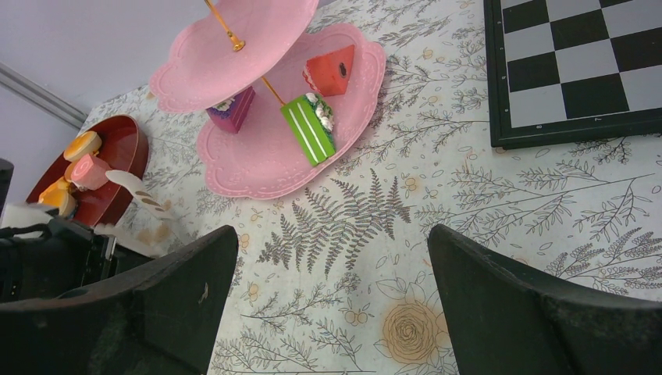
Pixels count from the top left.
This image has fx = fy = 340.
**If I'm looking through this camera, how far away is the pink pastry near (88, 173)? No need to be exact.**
About 0.53 m from the camera.

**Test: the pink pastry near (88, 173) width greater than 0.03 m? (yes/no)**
yes

